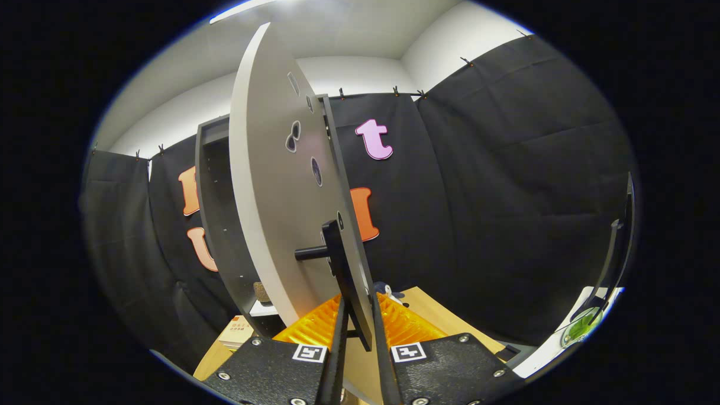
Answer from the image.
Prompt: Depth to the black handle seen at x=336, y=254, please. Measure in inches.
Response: 4.8

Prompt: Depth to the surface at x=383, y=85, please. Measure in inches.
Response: 46.4

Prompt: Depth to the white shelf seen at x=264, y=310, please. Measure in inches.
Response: 15.4

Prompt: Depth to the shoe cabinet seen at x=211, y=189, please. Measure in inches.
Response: 16.3

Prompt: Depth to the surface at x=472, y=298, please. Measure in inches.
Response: 37.2

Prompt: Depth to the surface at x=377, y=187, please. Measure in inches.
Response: 39.9

